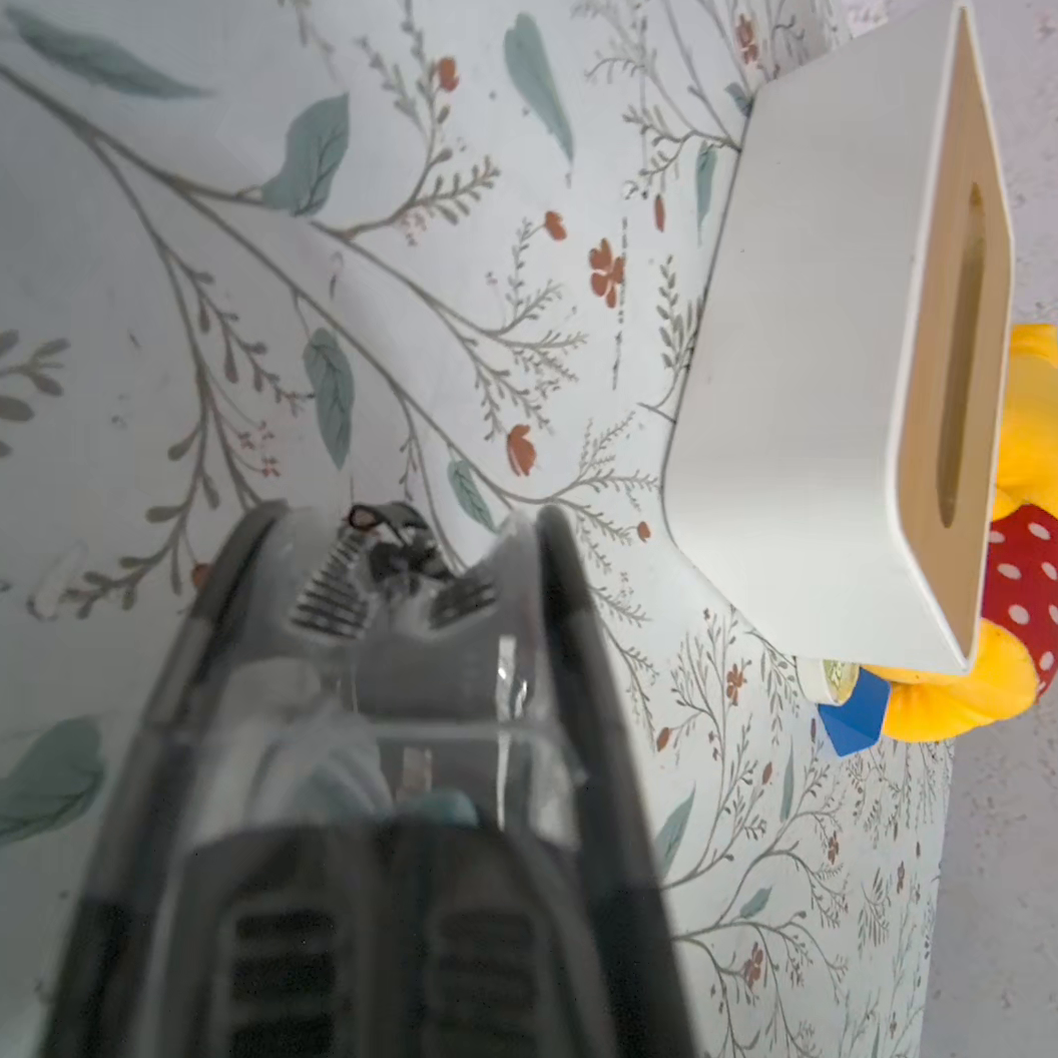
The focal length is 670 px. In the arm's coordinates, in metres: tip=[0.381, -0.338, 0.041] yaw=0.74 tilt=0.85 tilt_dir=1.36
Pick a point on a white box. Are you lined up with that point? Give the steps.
White box: pixel (832, 454)
Going straight down, the gripper lands at: (318, 875)
Offset right in the picture ≈ 0.126 m
Offset up in the picture ≈ 0.076 m
Picture right, in the arm's axes = (cos(yaw), sin(yaw)) = (cos(0.74), sin(0.74)) = (0.738, 0.674)
Picture up, in the arm's axes = (-sin(yaw), cos(yaw)) = (-0.674, 0.738)
Move = offset right * picture right + offset up * picture up = 0.126 * (0.738, 0.674) + 0.076 * (-0.674, 0.738) = (0.042, 0.141) m
Target = tip + move = (0.381, -0.338) + (0.042, 0.141) = (0.423, -0.197) m
Distance to move = sqrt(0.042^2 + 0.141^2) = 0.147 m
Lined up (within 0.02 m)? 0.147 >= 0.02, so no
